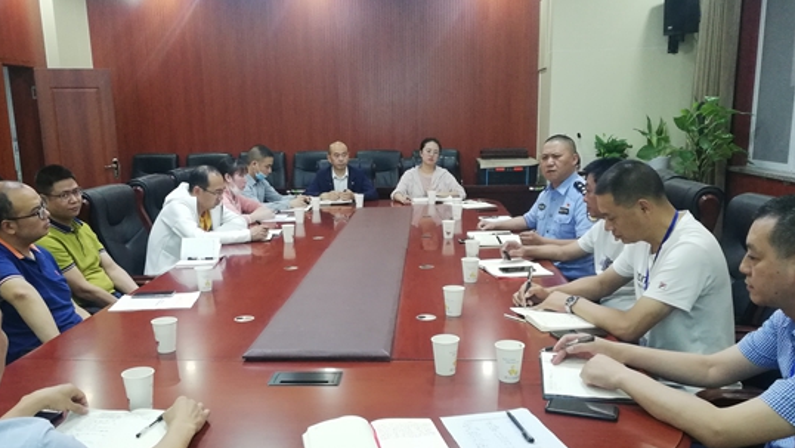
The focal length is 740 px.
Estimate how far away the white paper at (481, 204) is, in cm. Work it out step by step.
Edges: (461, 204), (495, 204)
Actual size ~ 25.6 cm
Size in pixels = 495 - 461 = 34 px
Depth = focal length * actual size / size in pixels = 740 * 25.6 / 34 = 557.2 cm
